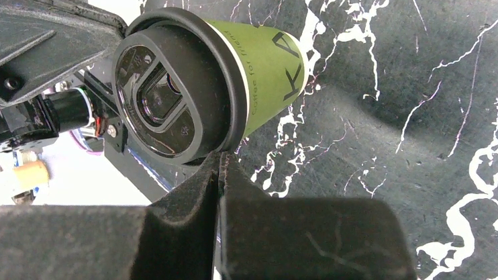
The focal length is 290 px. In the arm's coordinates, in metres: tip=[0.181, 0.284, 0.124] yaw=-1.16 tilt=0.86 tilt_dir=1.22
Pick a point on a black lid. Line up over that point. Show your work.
Black lid: at (172, 101)
Spot straight below the gripper: (314, 109)
Error right in the picture: about -0.023 m
Error up in the picture: about 0.027 m
Picture right, in the arm's axes = (cos(yaw), sin(yaw)) = (cos(-1.16), sin(-1.16)) = (0.399, -0.917)
Picture up, in the arm's axes = (-sin(yaw), cos(yaw)) = (0.917, 0.399)
Move = error right * picture right + error up * picture up = -0.023 * (0.399, -0.917) + 0.027 * (0.917, 0.399) = (0.016, 0.032) m
New position = tip + move = (0.181, 0.284) + (0.016, 0.032) = (0.197, 0.316) m
Distance to move = sqrt(0.016^2 + 0.032^2) = 0.036 m
Already lined up (within 0.02 m)? 0.036 >= 0.02, so no
